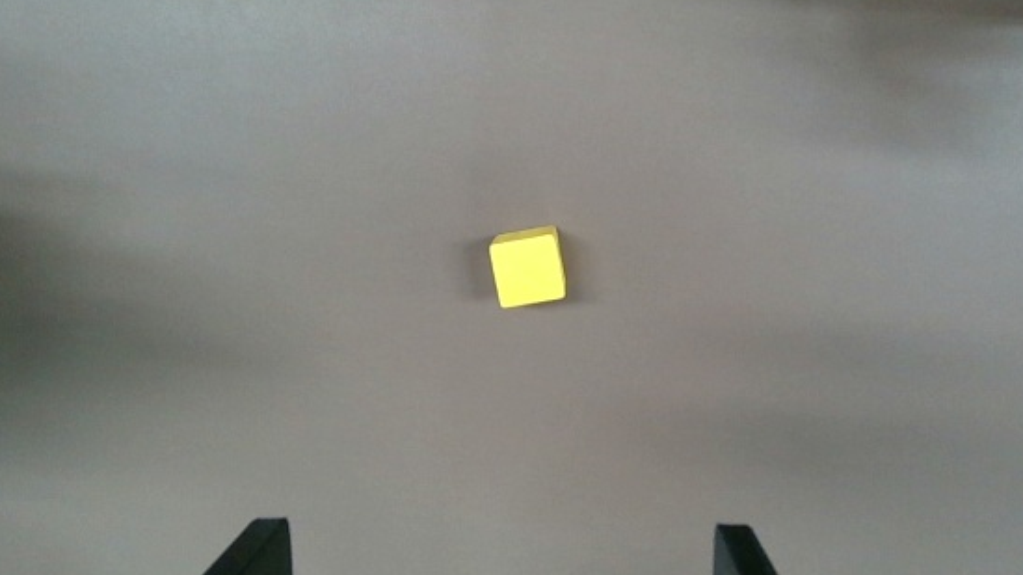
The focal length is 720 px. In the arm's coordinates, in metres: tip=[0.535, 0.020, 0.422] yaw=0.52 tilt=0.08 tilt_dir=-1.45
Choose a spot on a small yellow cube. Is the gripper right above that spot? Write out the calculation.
Small yellow cube: at (525, 257)
Spot straight below the gripper: (552, 267)
Offset right in the picture ≈ -0.019 m
Offset up in the picture ≈ 0.007 m
Picture right, in the arm's axes = (cos(yaw), sin(yaw)) = (cos(0.52), sin(0.52)) = (0.868, 0.497)
Picture up, in the arm's axes = (-sin(yaw), cos(yaw)) = (-0.497, 0.868)
Move = offset right · picture right + offset up · picture up = -0.019 · (0.868, 0.497) + 0.007 · (-0.497, 0.868) = (-0.020, -0.003) m
New position = tip + move = (0.535, 0.020) + (-0.020, -0.003) = (0.515, 0.017) m
Length of the move = √((-0.020)² + (-0.003)²) = 0.02022 m
Lined up (within 0.02 m)? 0.02022 ≥ 0.02, so no
